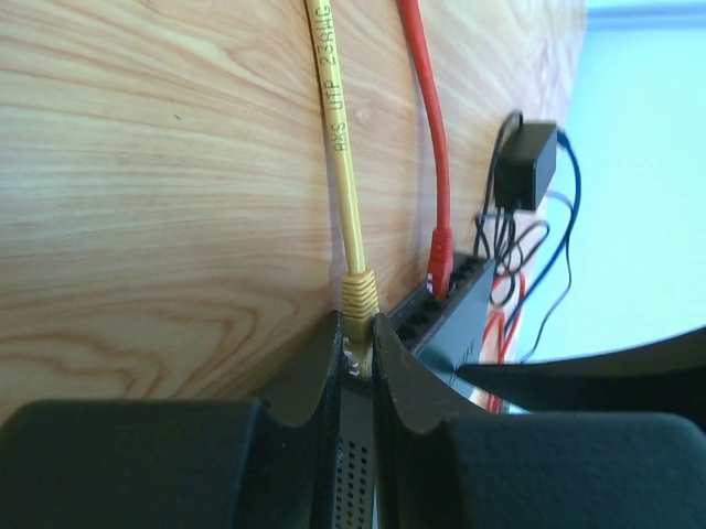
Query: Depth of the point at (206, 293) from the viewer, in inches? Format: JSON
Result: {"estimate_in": 3.8}
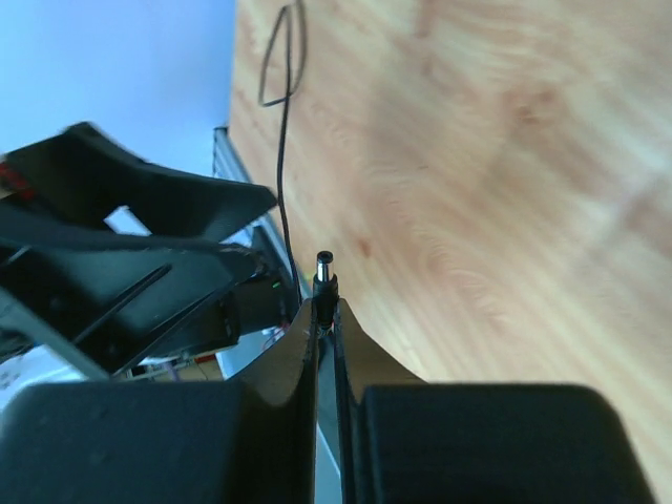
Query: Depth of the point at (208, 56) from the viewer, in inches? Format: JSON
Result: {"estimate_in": 21.7}
